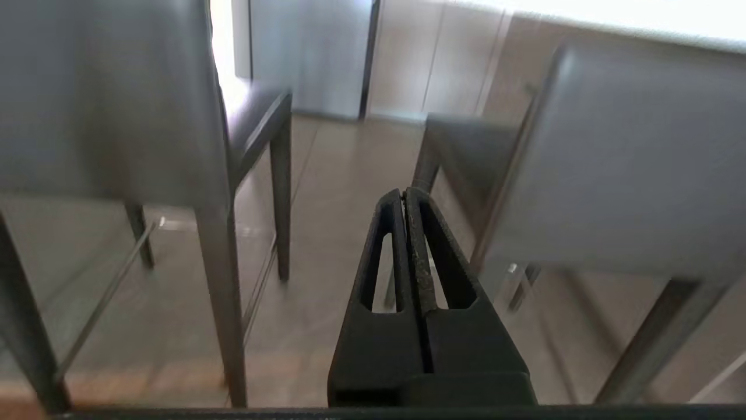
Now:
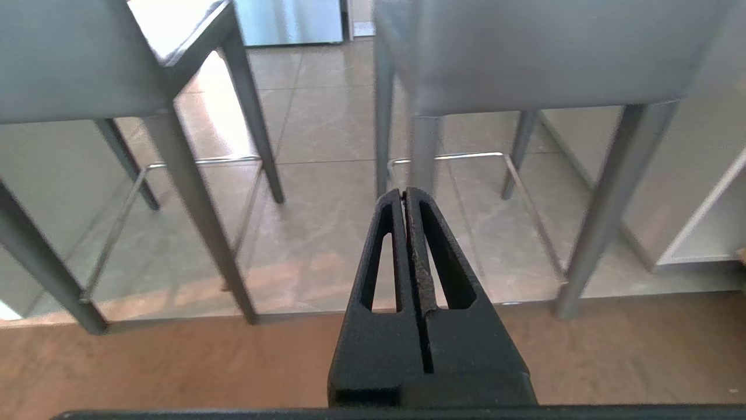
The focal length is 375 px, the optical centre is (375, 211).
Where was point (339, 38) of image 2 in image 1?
[355, 114]
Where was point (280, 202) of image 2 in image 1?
[284, 279]
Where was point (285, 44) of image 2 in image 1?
[302, 114]
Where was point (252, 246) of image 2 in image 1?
[252, 327]
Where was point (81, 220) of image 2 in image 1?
[65, 270]
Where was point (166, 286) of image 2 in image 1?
[148, 364]
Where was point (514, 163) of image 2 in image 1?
[529, 276]
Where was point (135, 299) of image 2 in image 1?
[109, 376]
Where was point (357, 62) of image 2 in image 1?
[371, 140]
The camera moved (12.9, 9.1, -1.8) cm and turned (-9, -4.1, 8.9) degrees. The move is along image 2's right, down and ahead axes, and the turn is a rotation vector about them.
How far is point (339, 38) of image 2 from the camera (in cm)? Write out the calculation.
Match in image 1: (355, 114)
Lens distortion: small
Corrected for the turn = (355, 114) rotated by (9, 4.1, -8.9) degrees = (361, 51)
Shift in x = 361 - 339 = 22 px
Pixels from centre = 361 - 375 = -14 px
Depth = (focal length * move right - pixels from centre * move ahead) / shift = (375 * 12.9 - (-14) * (-1.8)) / 22 = (4837.5 - 25.2) / 22 = 4812.3 / 22 = 218.7 cm
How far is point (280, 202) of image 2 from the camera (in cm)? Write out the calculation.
Match in image 1: (284, 279)
Lens distortion: small
Corrected for the turn = (284, 279) rotated by (9, 4.1, -8.9) degrees = (320, 230)
Shift in x = 320 - 280 = 40 px
Pixels from centre = 320 - 375 = -55 px
Depth = (focal length * move right - pixels from centre * move ahead) / shift = (375 * 12.9 - (-55) * (-1.8)) / 40 = (4837.5 - 99) / 40 = 4738.5 / 40 = 118.5 cm
